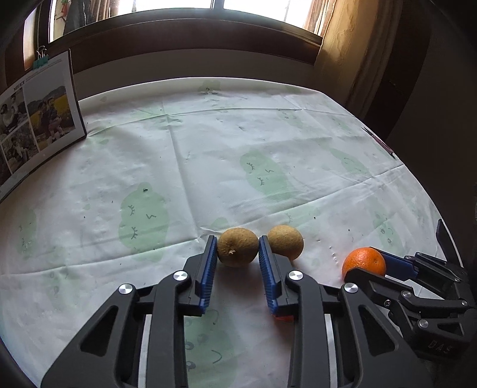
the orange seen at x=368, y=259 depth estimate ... 4.0 inches
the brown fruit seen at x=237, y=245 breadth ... 1.0 inches
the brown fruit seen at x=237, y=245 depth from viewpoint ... 4.3 inches
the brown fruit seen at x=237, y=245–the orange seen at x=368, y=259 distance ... 3.8 inches
